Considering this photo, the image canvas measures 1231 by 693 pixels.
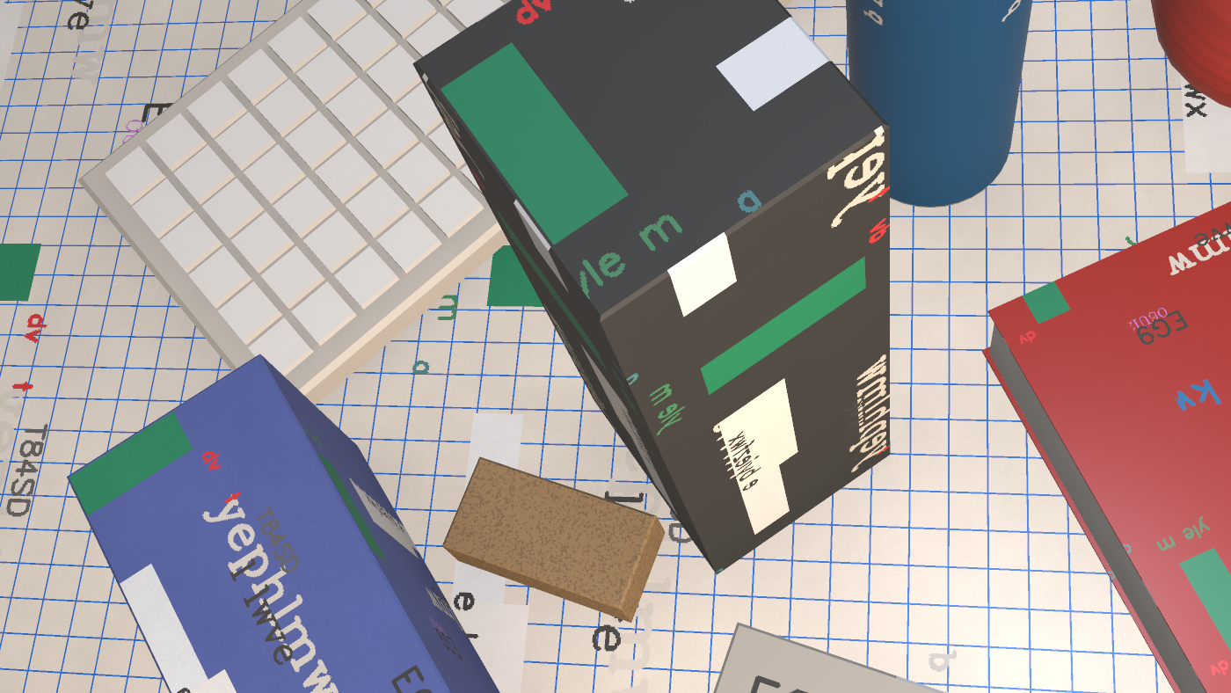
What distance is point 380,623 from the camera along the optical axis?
0.40 m

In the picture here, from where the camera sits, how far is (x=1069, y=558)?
18.28 inches

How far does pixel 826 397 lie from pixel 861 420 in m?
0.04

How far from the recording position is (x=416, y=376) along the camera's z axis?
1.716 ft

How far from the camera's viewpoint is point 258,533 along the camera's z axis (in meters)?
0.42

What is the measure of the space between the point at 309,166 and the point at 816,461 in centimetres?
21.9

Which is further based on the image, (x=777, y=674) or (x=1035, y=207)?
(x=1035, y=207)

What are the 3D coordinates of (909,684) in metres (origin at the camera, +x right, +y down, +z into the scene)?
(0.075, 0.086, 0.387)

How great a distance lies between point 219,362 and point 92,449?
53mm

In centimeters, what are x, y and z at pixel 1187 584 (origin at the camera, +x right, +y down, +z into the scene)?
(15.9, 6.6, 42.3)

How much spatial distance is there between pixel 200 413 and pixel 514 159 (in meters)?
0.17

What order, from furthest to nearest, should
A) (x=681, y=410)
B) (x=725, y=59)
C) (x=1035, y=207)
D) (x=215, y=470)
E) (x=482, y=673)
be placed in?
1. (x=1035, y=207)
2. (x=482, y=673)
3. (x=215, y=470)
4. (x=681, y=410)
5. (x=725, y=59)

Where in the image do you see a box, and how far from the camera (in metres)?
(693, 238), 0.289 metres

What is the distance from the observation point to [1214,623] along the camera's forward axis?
418 mm

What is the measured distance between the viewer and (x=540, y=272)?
1.161 ft

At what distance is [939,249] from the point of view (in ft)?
1.67

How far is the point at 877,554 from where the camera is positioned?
0.47 meters

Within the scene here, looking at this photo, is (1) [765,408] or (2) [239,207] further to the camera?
(2) [239,207]
